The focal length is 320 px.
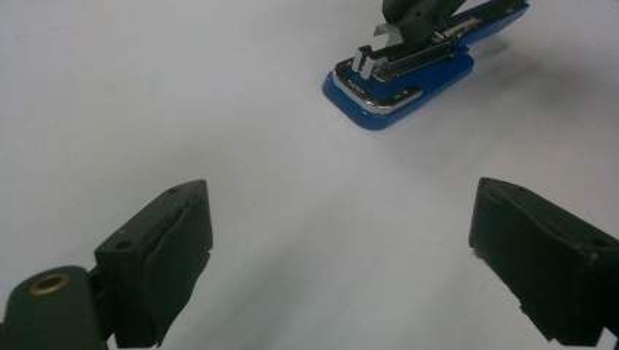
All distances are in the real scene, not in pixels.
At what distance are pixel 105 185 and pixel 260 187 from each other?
79 mm

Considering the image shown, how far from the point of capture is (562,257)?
66 millimetres

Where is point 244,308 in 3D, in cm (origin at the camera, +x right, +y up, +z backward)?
(-2.8, -5.8, -13.8)

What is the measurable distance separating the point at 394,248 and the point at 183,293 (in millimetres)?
115

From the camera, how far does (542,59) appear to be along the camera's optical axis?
30.3 cm

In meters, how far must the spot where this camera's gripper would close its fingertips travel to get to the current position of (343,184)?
0.071

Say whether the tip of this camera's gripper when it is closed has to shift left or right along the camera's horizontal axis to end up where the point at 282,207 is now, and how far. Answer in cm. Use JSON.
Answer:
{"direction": "left", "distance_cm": 2.4}

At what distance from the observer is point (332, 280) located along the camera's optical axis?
0.150 m

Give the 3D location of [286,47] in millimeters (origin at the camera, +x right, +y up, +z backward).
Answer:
(-18, 103, -255)

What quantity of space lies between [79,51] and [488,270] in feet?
0.958

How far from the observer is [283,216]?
166mm

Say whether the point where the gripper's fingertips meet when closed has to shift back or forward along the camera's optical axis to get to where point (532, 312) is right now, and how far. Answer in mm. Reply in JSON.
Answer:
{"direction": "back", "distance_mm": 39}

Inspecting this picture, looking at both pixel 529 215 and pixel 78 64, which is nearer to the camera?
pixel 529 215

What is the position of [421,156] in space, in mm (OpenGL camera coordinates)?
(72, 12, -205)

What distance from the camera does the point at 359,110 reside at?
0.209 meters

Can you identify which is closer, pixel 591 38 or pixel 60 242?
pixel 60 242

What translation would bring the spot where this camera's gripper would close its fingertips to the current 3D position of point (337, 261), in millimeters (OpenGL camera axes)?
(4, -35, -43)

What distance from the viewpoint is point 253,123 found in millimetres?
202

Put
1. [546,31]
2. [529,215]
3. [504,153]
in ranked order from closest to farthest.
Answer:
[529,215] < [504,153] < [546,31]

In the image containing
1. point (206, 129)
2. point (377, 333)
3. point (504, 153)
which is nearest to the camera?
point (377, 333)

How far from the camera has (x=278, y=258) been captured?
0.500 feet

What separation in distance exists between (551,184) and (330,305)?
171 mm

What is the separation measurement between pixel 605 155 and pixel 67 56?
38.9 centimetres

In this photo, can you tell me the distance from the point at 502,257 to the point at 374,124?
139 millimetres

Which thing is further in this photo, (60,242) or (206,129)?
(206,129)

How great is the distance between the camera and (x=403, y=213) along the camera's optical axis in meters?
0.178

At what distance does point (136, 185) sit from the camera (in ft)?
0.540
